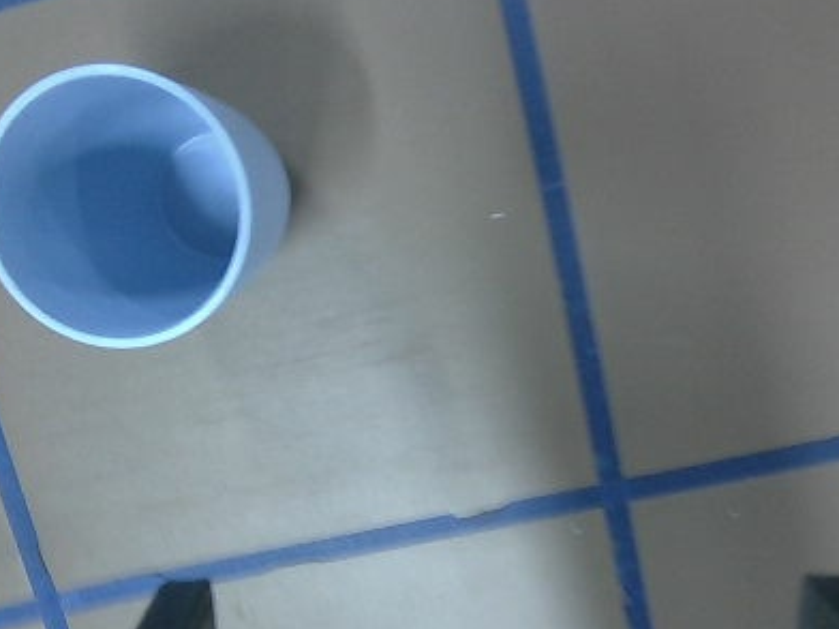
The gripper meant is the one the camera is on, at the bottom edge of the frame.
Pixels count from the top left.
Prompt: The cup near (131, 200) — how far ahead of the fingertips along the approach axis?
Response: approx. 22.0 centimetres

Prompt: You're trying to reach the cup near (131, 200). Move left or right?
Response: left

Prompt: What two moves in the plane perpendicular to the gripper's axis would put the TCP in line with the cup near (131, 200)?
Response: left by 12.7 centimetres / up by 5.1 centimetres

